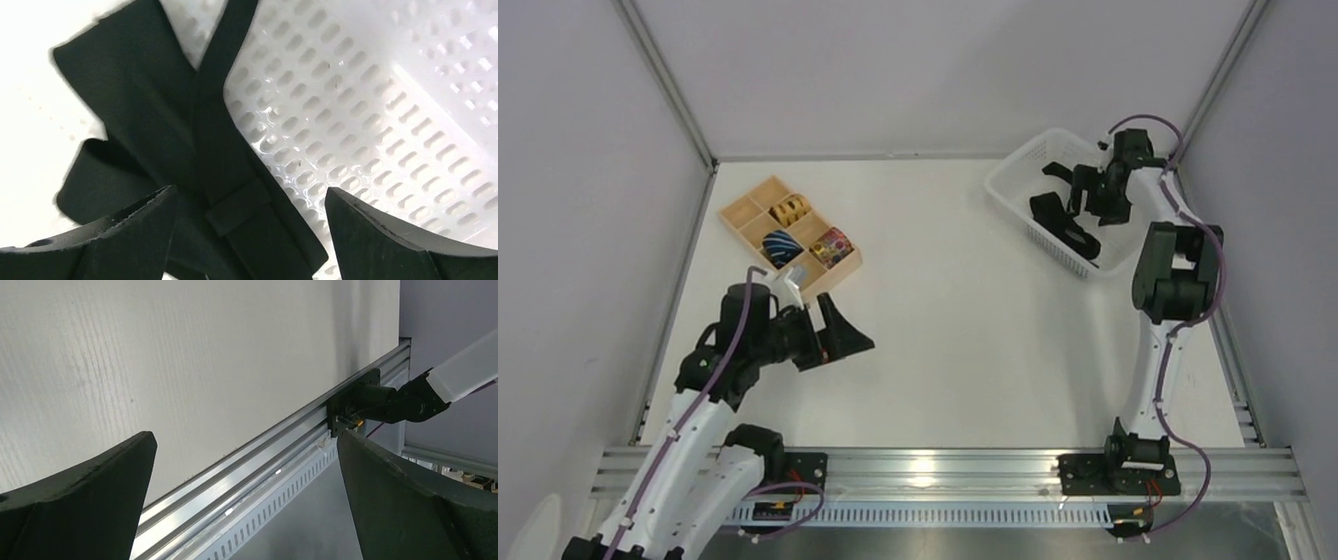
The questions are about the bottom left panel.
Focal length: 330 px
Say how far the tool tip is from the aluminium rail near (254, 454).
Roughly 268 millimetres

